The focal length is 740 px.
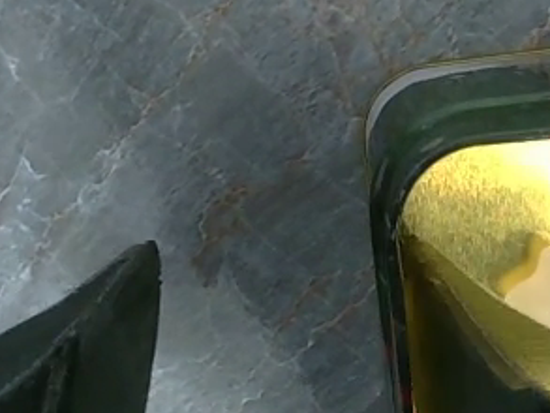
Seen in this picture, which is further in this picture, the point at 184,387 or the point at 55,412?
the point at 184,387

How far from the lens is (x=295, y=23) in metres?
0.14

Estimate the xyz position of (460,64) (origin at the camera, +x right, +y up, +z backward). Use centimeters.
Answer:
(3.7, 2.8, -14.5)

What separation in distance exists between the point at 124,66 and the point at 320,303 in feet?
0.22

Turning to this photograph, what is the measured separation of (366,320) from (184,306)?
4.1cm

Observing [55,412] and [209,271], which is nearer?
[55,412]

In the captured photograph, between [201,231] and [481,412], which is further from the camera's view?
[201,231]

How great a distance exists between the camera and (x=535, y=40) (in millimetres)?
142

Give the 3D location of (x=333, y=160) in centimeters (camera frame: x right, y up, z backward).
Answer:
(1.2, 1.0, -15.3)

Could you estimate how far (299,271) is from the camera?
16.2cm

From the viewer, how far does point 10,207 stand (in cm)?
16.1

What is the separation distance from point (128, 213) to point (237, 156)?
2.7 centimetres

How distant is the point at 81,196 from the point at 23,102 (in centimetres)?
2.3

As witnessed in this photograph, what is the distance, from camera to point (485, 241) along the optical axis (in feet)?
0.49

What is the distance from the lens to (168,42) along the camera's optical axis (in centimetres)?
14.7

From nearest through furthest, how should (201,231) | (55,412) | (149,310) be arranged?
(55,412)
(149,310)
(201,231)

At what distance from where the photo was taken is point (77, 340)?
95mm

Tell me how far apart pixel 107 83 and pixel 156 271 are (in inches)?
1.56

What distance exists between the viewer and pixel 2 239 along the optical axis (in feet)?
0.54

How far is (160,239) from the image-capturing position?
0.531 feet

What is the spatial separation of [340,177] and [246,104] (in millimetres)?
25

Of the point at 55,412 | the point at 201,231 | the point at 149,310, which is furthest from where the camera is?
the point at 201,231

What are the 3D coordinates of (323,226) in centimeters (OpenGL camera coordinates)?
(1.0, -0.4, -15.8)
